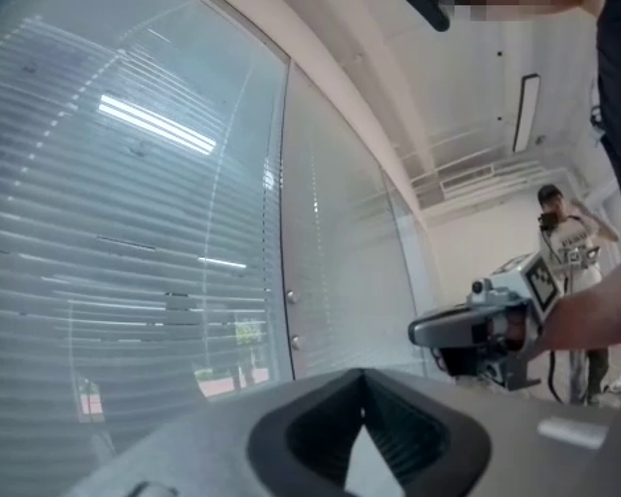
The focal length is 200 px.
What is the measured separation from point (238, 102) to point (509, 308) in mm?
709

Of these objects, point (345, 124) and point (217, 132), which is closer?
point (217, 132)

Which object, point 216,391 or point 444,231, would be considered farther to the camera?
point 444,231

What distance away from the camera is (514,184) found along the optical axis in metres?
2.090

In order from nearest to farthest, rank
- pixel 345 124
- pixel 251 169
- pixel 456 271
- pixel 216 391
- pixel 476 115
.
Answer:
pixel 216 391 < pixel 251 169 < pixel 345 124 < pixel 476 115 < pixel 456 271

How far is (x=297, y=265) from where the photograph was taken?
1.587 feet

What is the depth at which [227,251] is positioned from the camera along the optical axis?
368 millimetres

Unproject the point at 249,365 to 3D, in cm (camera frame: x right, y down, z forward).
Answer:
(-11.4, 20.0, 31.5)

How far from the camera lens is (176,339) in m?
0.253

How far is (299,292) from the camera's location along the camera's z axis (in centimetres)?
45.6

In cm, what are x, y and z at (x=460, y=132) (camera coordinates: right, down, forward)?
(204.2, -174.5, 218.4)

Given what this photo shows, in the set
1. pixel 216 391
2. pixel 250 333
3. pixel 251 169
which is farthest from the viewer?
pixel 251 169

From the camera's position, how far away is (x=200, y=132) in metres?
0.386

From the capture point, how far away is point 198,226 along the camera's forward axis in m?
0.340

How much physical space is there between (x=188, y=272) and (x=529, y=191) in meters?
4.269

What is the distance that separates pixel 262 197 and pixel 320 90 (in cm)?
96.8

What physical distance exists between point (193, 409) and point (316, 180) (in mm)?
679

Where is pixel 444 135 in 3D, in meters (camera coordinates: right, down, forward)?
(1.829, -1.695, 2.294)

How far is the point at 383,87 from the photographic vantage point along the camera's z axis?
1.882 metres

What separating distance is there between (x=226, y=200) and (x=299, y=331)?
12.17 inches

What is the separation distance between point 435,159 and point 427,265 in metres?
1.885

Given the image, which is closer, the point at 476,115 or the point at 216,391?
the point at 216,391

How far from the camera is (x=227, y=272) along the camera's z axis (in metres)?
0.354
